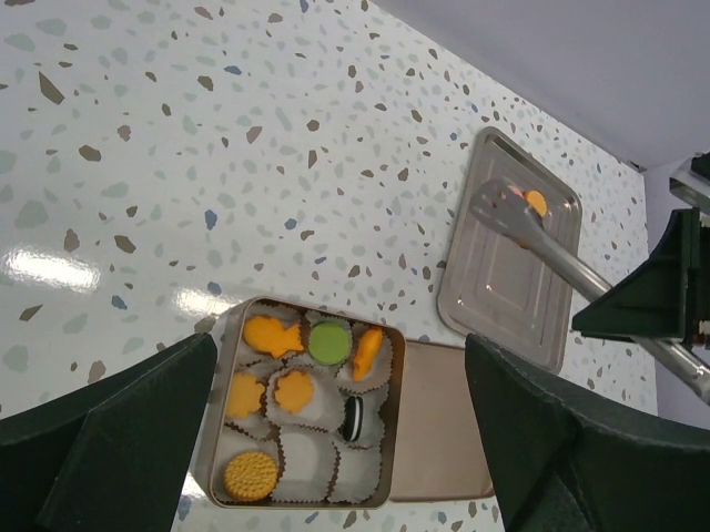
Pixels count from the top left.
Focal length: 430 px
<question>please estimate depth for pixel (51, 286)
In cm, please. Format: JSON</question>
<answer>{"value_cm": 36.8}</answer>
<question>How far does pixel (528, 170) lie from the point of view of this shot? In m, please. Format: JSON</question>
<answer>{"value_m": 0.734}</answer>
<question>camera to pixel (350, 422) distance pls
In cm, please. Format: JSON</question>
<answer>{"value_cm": 44.7}</answer>
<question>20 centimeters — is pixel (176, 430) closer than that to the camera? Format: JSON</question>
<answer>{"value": true}</answer>
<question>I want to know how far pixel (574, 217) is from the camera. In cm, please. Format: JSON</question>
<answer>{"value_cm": 76.7}</answer>
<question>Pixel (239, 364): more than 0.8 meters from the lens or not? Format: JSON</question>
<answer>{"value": false}</answer>
